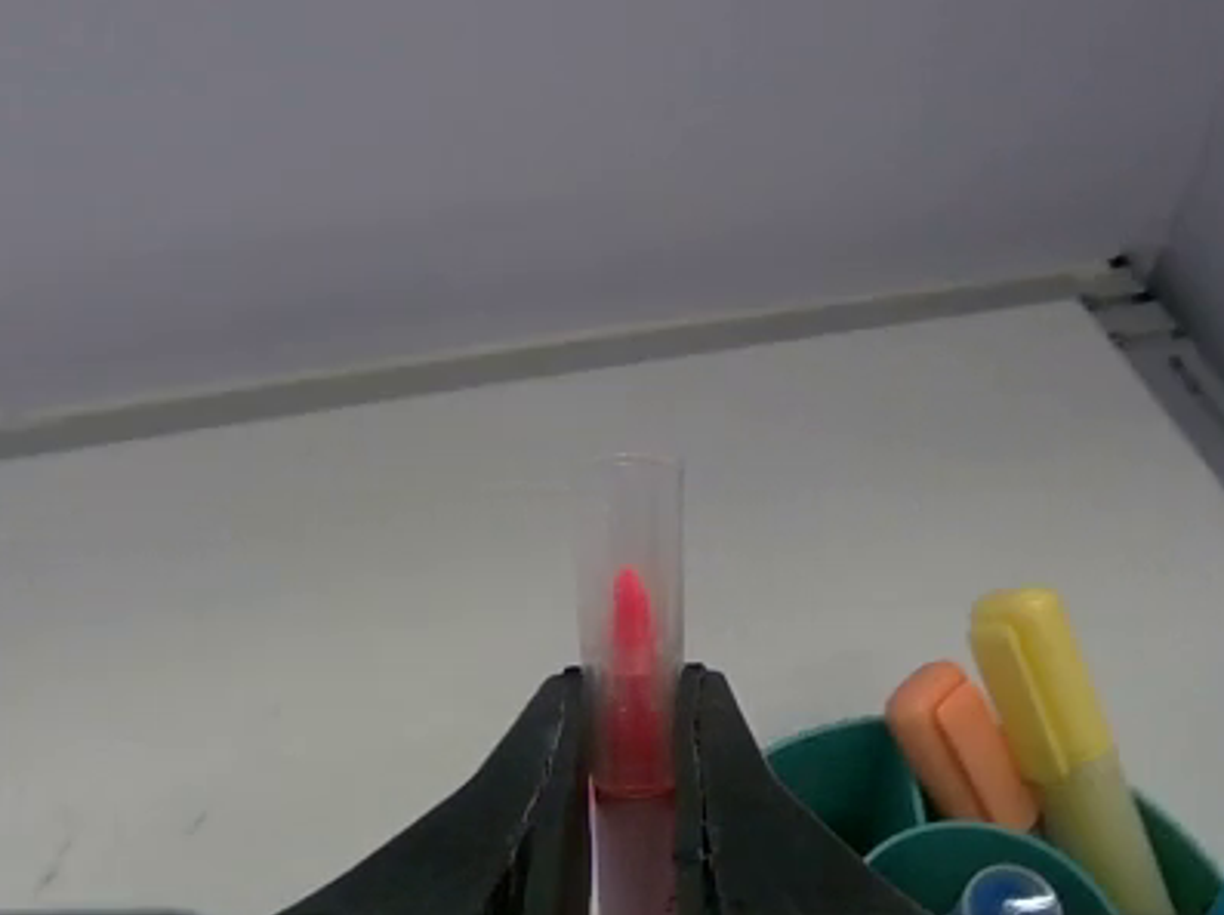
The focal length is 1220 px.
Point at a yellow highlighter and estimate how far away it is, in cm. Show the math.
Position in the image: (1022, 633)
Opposite edges: (1031, 775), (1112, 745)
Span in the image = √((1112 − 1031)² + (775 − 745)²) = 86 px
True span ≈ 2.0 cm
Depth = focal length × true span / span in the image = 1220 × 2.0 / 86 = 28.4 cm
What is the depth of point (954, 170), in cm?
56.1
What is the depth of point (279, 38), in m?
0.438
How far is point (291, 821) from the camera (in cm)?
38.2
